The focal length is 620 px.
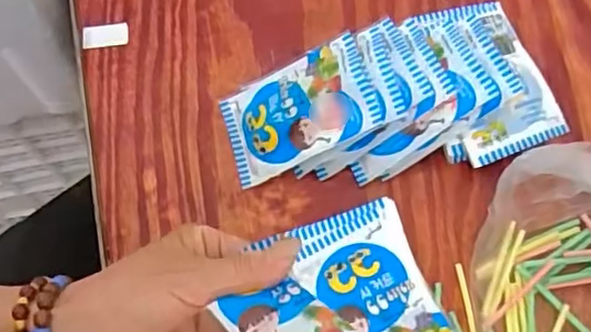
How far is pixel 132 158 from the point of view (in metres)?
0.42

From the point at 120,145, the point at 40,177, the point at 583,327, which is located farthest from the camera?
the point at 40,177

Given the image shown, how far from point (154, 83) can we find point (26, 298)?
18.4cm

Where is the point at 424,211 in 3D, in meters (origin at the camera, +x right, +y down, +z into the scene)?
(0.084, 0.030, 0.406)

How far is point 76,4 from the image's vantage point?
0.46m

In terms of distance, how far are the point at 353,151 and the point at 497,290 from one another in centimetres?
12.4

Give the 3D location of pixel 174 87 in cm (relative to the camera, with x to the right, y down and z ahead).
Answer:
(-8.5, -5.5, 43.8)

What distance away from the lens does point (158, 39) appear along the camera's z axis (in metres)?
0.45

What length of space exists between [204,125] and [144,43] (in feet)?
0.27

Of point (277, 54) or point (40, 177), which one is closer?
point (277, 54)

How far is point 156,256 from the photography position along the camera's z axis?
32.4cm

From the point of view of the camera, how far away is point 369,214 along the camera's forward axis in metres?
0.39

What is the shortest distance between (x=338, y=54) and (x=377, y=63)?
25mm

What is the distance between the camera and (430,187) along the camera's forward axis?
40.9 cm

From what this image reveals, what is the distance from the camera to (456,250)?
397 millimetres

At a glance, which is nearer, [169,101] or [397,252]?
[397,252]

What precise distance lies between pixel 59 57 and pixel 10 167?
0.39 m

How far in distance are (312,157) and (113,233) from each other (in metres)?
0.14

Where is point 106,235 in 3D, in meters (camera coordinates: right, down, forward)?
(-0.122, 0.045, 0.403)

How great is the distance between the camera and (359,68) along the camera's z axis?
1.286 feet

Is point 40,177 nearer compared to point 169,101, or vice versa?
point 169,101

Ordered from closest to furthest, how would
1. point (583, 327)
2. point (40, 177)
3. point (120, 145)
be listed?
point (583, 327) < point (120, 145) < point (40, 177)

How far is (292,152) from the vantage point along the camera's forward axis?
402 mm
